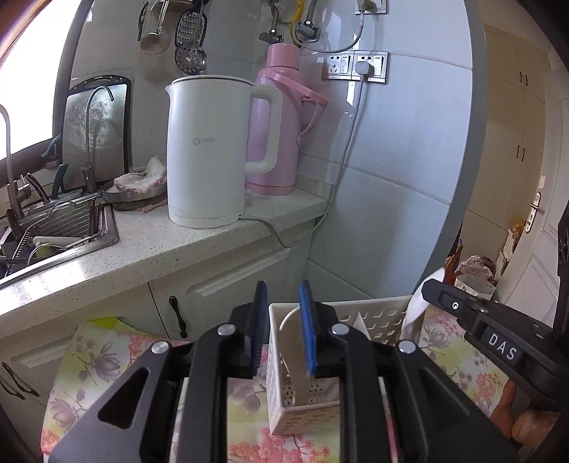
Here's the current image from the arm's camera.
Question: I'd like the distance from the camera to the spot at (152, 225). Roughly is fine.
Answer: Roughly 35 centimetres from the viewpoint.

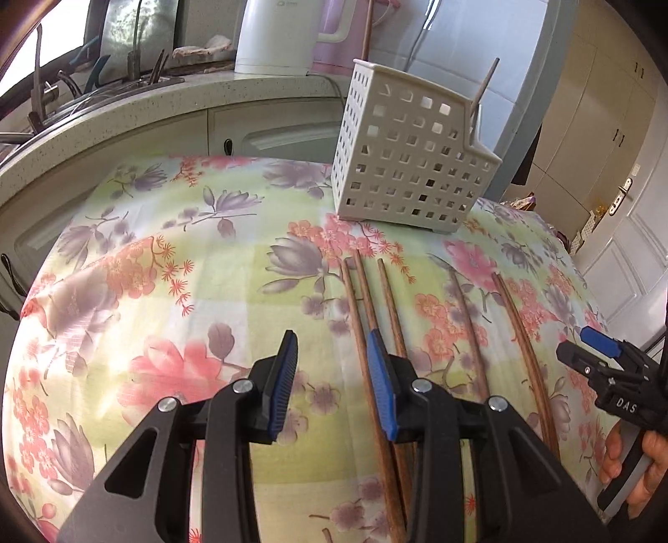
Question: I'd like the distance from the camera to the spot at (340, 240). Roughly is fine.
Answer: Roughly 23 centimetres from the viewpoint.

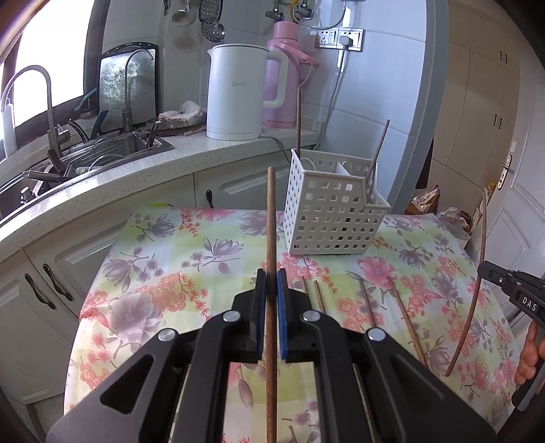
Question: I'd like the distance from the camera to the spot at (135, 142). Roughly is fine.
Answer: Roughly 56 centimetres from the viewpoint.

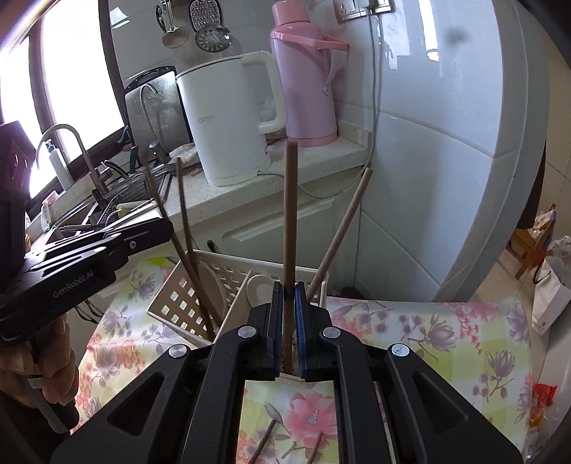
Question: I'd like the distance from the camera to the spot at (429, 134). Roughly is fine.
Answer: Roughly 29 centimetres from the viewpoint.

